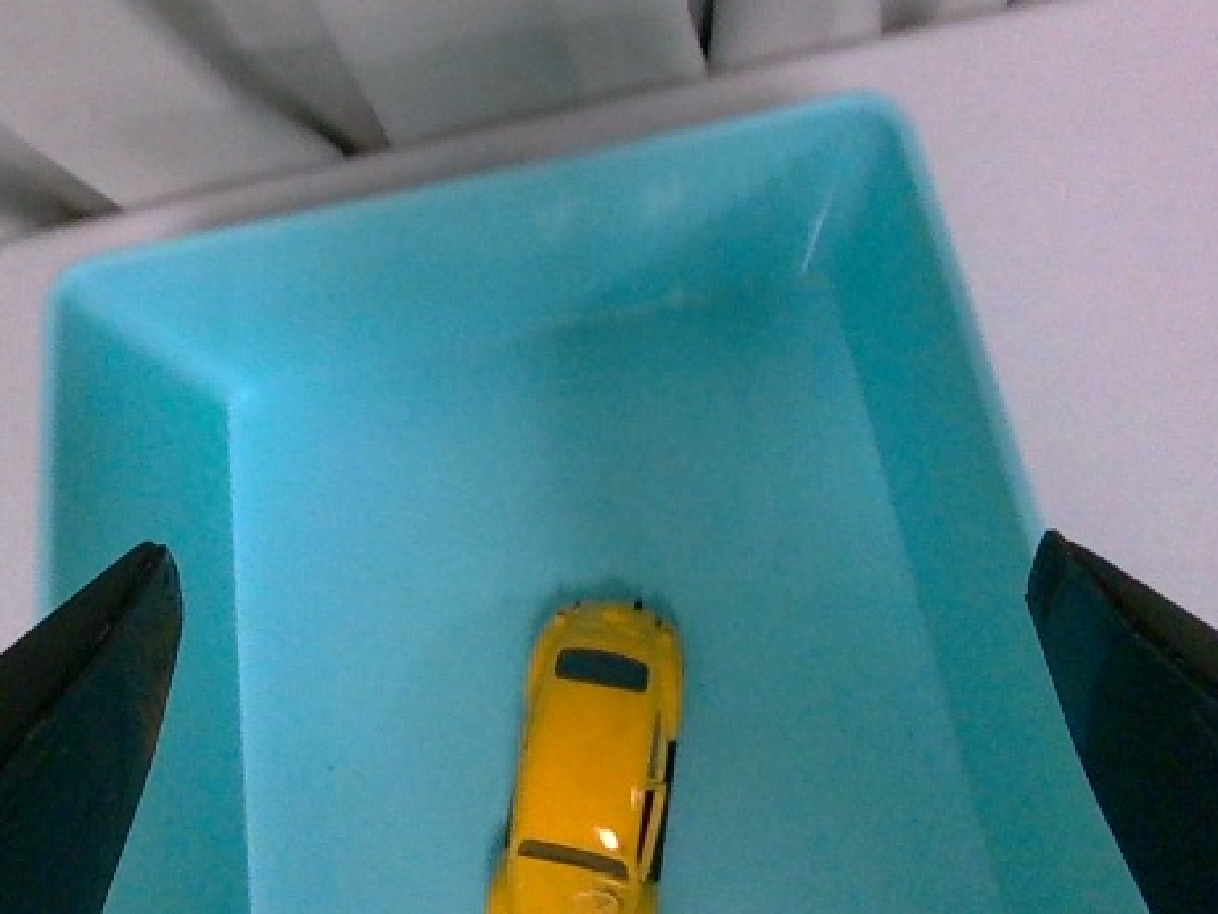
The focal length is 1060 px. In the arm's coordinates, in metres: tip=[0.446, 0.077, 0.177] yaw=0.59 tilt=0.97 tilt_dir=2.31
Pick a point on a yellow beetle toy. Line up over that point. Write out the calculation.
Yellow beetle toy: pixel (598, 770)
Going straight down, the gripper lands at: (665, 724)
Gap right in the image ≈ -0.019 m
Gap up in the image ≈ -0.012 m
Image right, in the arm's axes = (cos(yaw), sin(yaw)) = (cos(0.59), sin(0.59)) = (0.831, 0.556)
Image up, in the arm's axes = (-sin(yaw), cos(yaw)) = (-0.556, 0.831)
Move = gap right × image right + gap up × image up = -0.019 × (0.831, 0.556) + (-0.012) × (-0.556, 0.831) = (-0.009, -0.021) m
Goal = tip + move = (0.446, 0.077) + (-0.009, -0.021) = (0.437, 0.056) m
Distance to move = √((-0.009)² + (-0.021)²) = 0.023 m
Lined up to begin with (within 0.02 m)? 0.023 ≥ 0.02, so no
